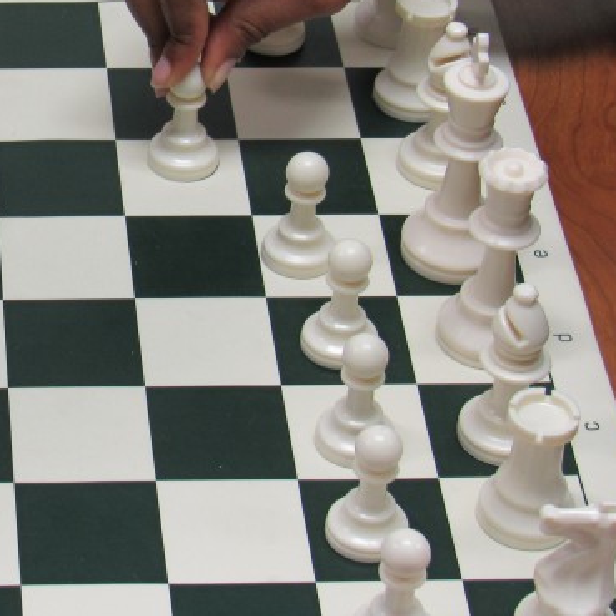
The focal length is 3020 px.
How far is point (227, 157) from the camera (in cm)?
128.7
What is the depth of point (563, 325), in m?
1.197
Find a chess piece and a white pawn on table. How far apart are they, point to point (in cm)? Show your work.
Chess piece: at (462, 173), depth ≈ 122.3 cm
White pawn on table: at (183, 135), depth ≈ 127.8 cm
Gap in the image plane ≈ 10.9 cm
Depth gap = 127.8 − 122.3 = 5.5 cm
Straight-line distance = √(gap in the image plane² + depth gap²) = √(10.9² + 5.5²) = 12.2 cm
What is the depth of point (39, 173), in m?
1.275
